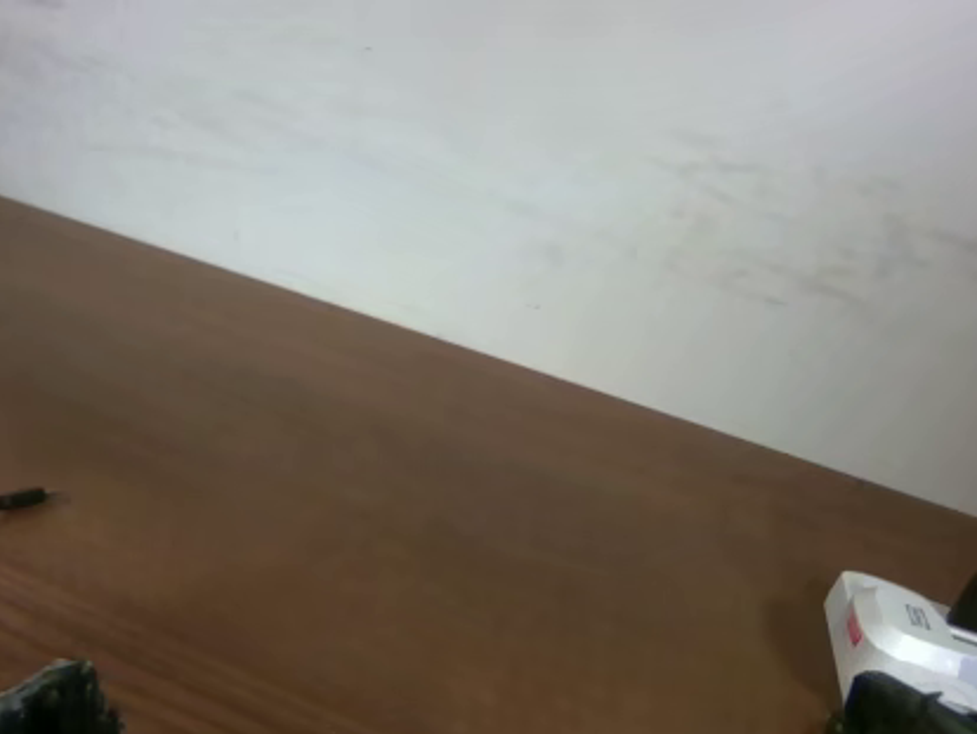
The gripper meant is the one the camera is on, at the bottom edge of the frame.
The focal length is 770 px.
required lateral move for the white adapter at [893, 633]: right
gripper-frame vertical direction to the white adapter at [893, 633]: down
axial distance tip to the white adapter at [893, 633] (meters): 0.197
